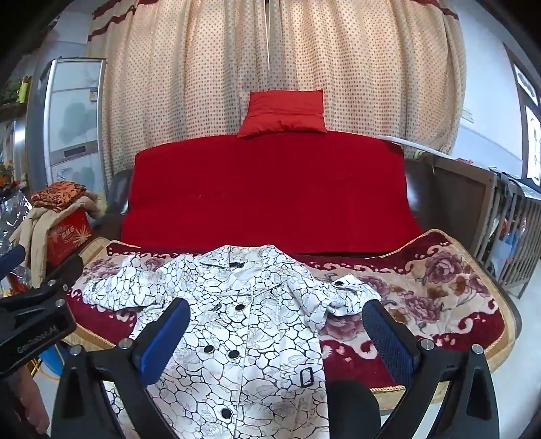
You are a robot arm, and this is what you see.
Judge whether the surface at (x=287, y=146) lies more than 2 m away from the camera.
no
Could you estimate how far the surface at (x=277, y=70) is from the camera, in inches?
The surface at (x=277, y=70) lies at roughly 34.7 in from the camera.
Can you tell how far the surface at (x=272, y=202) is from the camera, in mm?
The z-distance from the camera to the surface at (x=272, y=202) is 738 mm.
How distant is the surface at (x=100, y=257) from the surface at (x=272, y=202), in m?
Straight-line distance, the surface at (x=272, y=202) to the surface at (x=100, y=257): 0.735 m.
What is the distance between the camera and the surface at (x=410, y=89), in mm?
Measured from the camera, the surface at (x=410, y=89) is 718 mm away.
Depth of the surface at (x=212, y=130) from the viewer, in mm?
The surface at (x=212, y=130) sits 998 mm from the camera.
